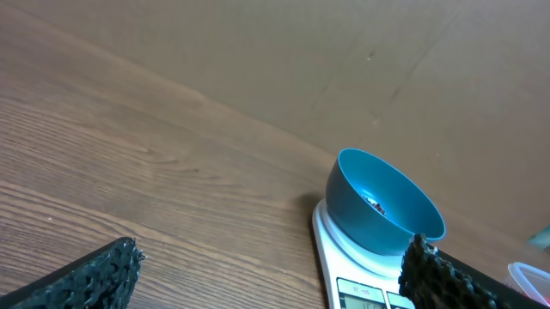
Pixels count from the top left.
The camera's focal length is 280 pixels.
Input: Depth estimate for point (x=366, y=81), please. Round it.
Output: 23 inches, roughly.
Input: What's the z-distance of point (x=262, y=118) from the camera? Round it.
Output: Close to 25 inches.
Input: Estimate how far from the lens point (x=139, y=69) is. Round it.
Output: That's 21 inches.
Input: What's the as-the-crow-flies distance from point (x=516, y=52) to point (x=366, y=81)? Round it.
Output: Around 12 inches, point to point.
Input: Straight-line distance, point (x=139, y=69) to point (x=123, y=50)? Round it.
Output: Close to 2 inches.
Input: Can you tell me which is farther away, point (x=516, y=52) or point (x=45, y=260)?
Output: Point (x=516, y=52) is farther.
